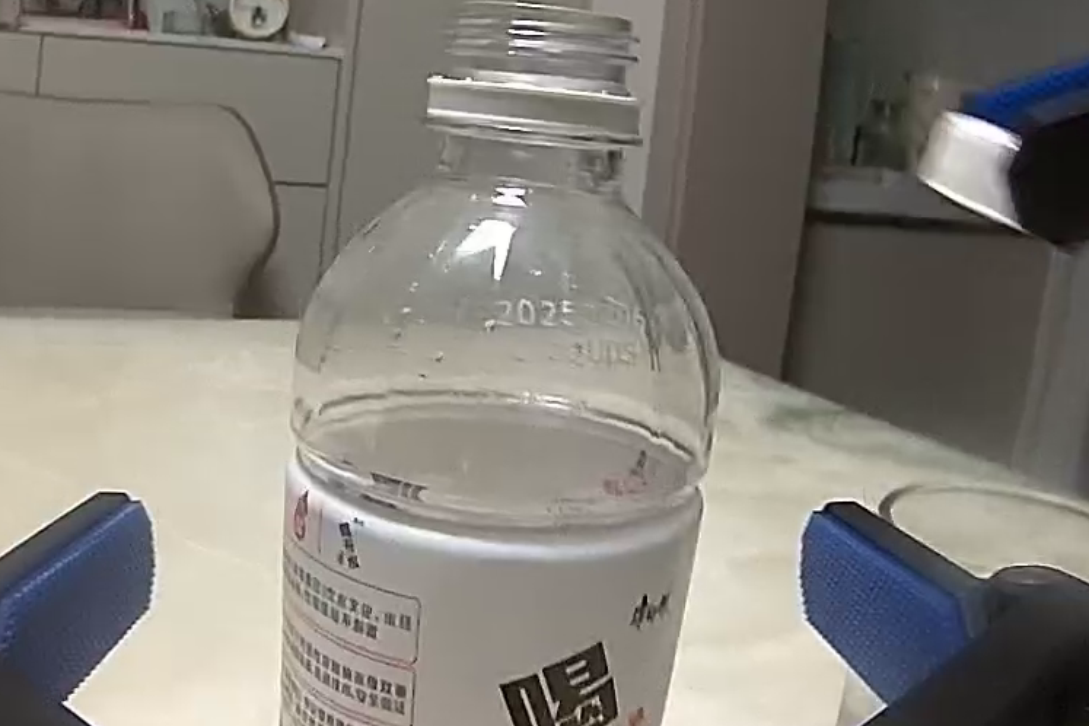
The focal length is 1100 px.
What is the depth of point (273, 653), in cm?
30.5
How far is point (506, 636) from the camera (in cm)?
12.5
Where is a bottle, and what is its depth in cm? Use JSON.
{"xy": [502, 357], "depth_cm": 12.7}
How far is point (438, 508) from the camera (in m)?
0.13
